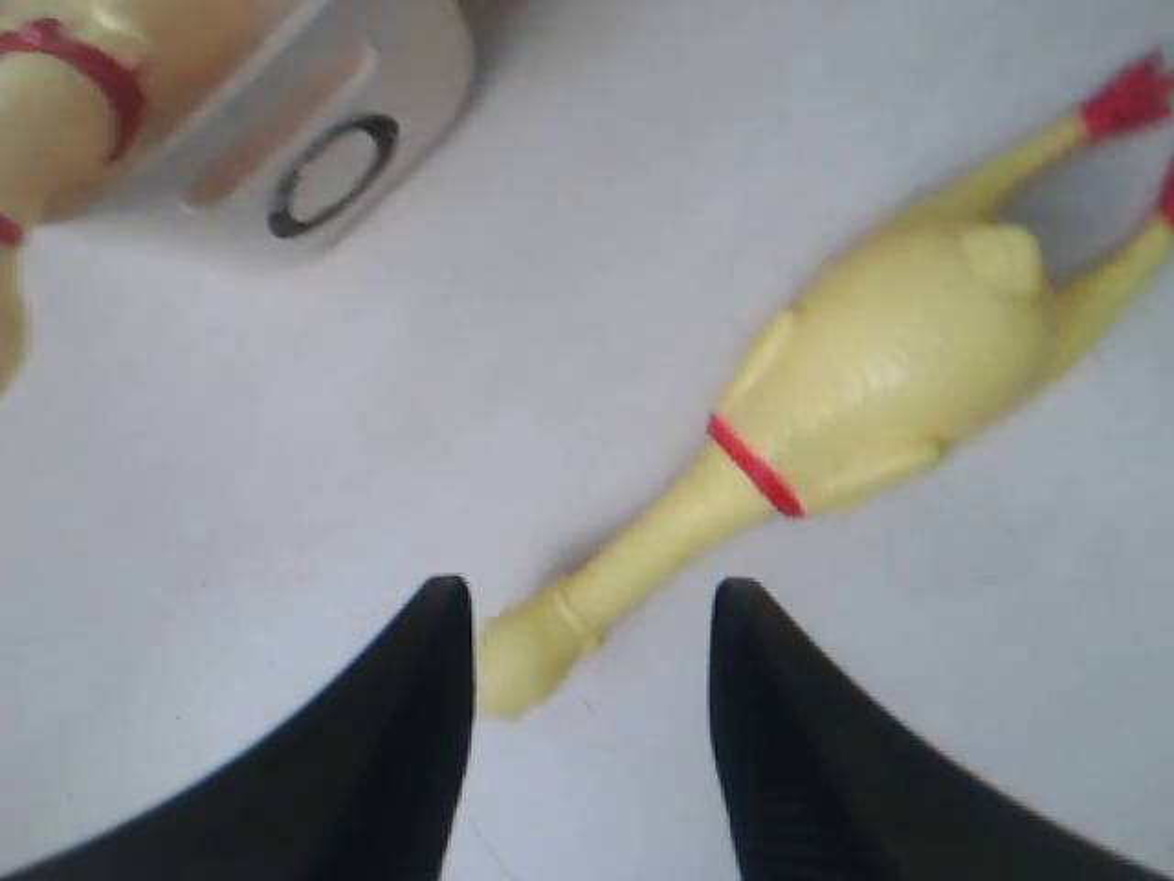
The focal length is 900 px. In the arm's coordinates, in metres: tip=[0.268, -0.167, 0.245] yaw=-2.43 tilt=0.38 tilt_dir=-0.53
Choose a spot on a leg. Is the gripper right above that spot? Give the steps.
Leg: pixel (1134, 101)
Where the gripper would land: (665, 476)
Error right in the image ≈ 0.176 m
Error up in the image ≈ 0.146 m
Image right, in the arm's axes = (cos(yaw), sin(yaw)) = (cos(-2.43), sin(-2.43)) = (-0.757, -0.653)
Image up, in the arm's axes = (-sin(yaw), cos(yaw)) = (0.653, -0.757)
Move = error right × image right + error up × image up = 0.176 × (-0.757, -0.653) + 0.146 × (0.653, -0.757) = (-0.038, -0.225) m
New position = tip + move = (0.268, -0.167) + (-0.038, -0.225) = (0.230, -0.392) m
Distance to move = √((-0.038)² + (-0.225)²) = 0.228 m
Lined up (within 0.02 m)? 0.228 ≥ 0.02, so no
